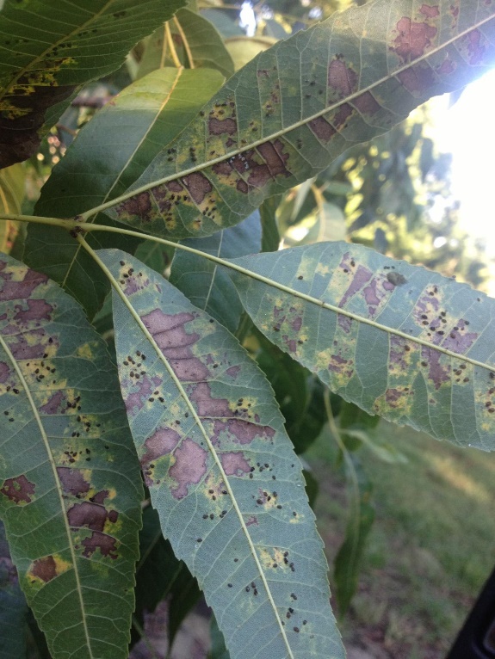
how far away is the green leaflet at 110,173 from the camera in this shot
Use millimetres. 305mm
